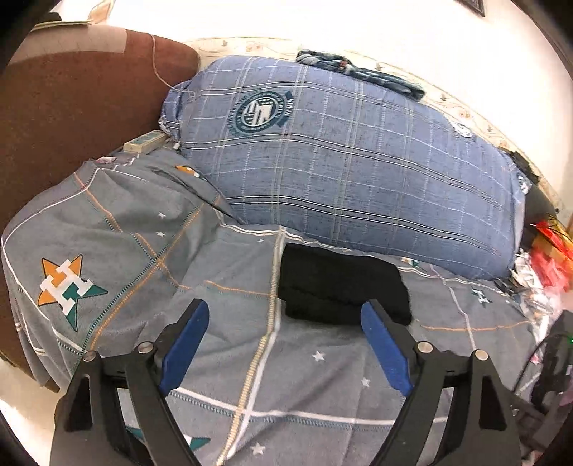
Question: Of the black pants @ (x=340, y=285) and the blue plaid pillow @ (x=358, y=172), which is a longer way from the camera?
Answer: The blue plaid pillow.

Question: What's the front-to-back distance from the surface at (x=177, y=381) to the grey bed sheet @ (x=221, y=358), relative to the camera, in centimetres? Round it.
Answer: 17cm.

Question: What's the z-distance of the surface at (x=380, y=256) from the camera, in centimetres? Round it.
Answer: 52cm.

Question: Given the surface at (x=135, y=178) and the surface at (x=269, y=348), return the one farther from the camera.
Answer: The surface at (x=135, y=178).

Question: how far the grey bed sheet @ (x=221, y=358) from the blue plaid pillow @ (x=358, y=172)
Measure in centimetres. Round it.
Answer: 46cm.

